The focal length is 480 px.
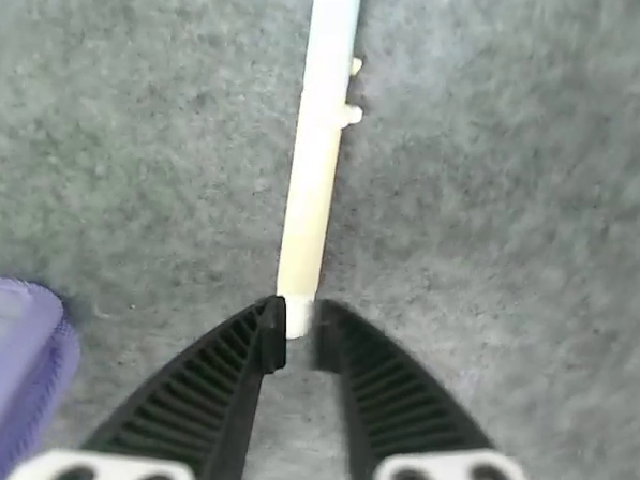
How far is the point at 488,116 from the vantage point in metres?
0.14

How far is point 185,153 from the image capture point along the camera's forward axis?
0.500 feet

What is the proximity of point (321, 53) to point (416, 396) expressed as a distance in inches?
3.75

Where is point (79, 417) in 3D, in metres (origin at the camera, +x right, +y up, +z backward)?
(-0.082, -0.060, -0.167)

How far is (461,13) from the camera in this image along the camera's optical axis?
14.1cm

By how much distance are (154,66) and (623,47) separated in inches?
5.50

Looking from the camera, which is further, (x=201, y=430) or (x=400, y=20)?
(x=400, y=20)

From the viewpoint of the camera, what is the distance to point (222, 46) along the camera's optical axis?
147 millimetres

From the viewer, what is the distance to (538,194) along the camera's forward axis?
0.15 m

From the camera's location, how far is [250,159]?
0.496 feet

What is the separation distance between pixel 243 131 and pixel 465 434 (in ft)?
0.35

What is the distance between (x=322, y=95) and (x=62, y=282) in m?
0.10

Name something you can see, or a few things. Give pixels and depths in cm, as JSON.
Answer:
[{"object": "cream pen", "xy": [323, 137], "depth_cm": 14.0}]

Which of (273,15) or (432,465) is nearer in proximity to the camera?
(432,465)

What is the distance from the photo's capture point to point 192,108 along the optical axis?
0.492 ft

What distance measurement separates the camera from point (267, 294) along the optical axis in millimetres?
157

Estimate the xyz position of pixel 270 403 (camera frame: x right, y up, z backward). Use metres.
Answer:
(-0.016, -0.054, -0.162)

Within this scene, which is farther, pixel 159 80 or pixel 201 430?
pixel 159 80
